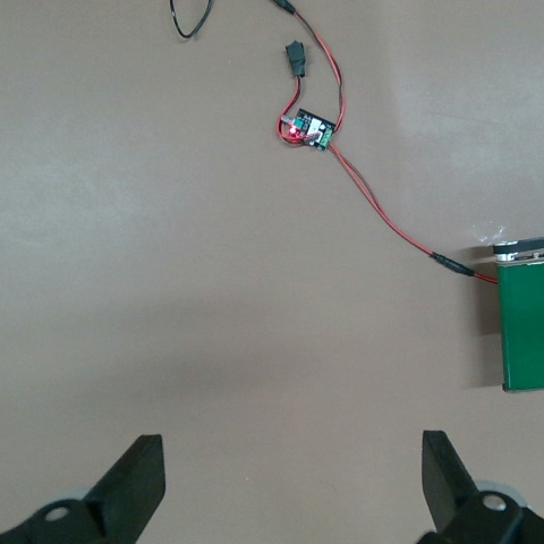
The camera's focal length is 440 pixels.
- What's the depth of the small circuit board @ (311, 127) in this frame in centimeters?
- 53 centimeters
- wrist camera vertical offset from the gripper axis to the small circuit board
Use centimeters.
- Up by 21 centimeters
